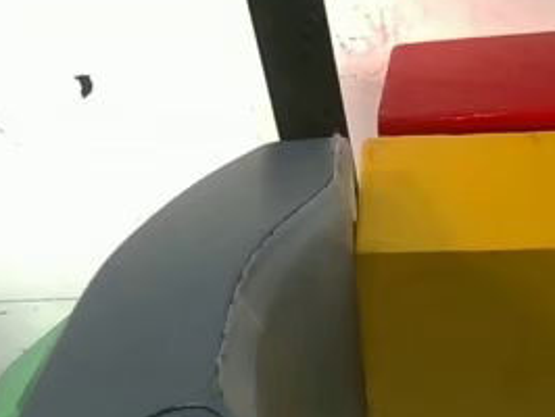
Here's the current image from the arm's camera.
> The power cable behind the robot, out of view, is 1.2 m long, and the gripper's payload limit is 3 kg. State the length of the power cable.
1.2 m
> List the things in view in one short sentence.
A yellow block, a red block, a grey gripper finger, a black strip and part of something green are in view.
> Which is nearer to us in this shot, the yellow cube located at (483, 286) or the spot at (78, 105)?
The yellow cube located at (483, 286)
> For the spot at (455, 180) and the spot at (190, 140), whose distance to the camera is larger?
The spot at (190, 140)
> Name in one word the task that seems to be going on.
Stacking
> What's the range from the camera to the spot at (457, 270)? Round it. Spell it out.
Five inches
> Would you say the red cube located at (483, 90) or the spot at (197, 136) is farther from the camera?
The spot at (197, 136)
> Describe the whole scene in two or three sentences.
A grey, curved gripper finger is right beside a yellow block, with a red block just beyond it. They are over a bright white surface with a straight black strip and a small dark mark. Part of something green shows at the lower left edge.
